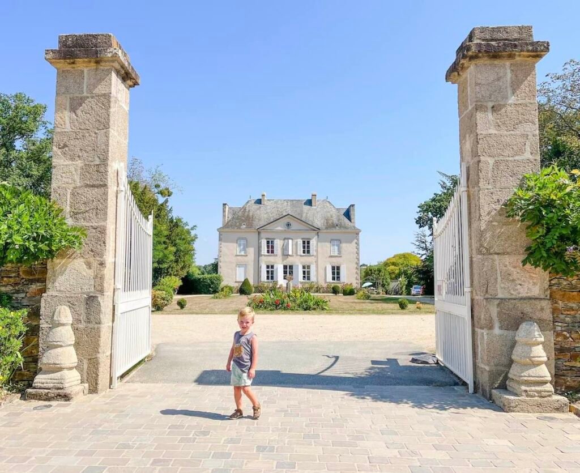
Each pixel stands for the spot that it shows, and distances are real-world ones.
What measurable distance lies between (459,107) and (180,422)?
15.4ft

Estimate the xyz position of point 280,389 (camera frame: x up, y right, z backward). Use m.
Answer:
(-1.75, -0.11, -4.94)

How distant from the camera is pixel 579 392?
14.5 ft

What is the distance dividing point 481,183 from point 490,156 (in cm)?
34

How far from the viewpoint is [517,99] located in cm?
479

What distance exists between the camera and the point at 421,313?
16.9 m

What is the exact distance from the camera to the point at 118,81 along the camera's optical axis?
16.9 ft

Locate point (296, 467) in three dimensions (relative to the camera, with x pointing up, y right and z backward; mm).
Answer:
(-1531, 43, -2869)

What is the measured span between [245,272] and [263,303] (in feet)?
56.9

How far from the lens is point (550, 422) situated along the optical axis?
378cm

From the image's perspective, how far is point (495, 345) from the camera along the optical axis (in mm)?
4461

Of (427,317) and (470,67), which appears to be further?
(427,317)

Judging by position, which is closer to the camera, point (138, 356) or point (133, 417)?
point (133, 417)

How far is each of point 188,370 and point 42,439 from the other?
2679 millimetres

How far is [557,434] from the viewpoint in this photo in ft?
11.5

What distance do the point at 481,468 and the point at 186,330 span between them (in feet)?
30.7

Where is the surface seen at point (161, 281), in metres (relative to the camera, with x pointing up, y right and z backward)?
(-2.42, -6.87, -23.03)

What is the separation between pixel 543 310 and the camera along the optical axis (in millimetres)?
4473

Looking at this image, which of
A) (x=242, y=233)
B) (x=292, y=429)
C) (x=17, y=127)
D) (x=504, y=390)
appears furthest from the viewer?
(x=242, y=233)

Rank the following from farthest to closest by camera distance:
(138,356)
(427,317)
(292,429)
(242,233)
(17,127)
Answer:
1. (242,233)
2. (17,127)
3. (427,317)
4. (138,356)
5. (292,429)

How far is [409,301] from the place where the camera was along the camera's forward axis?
77.3 ft

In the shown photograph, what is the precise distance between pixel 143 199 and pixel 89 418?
2030 centimetres
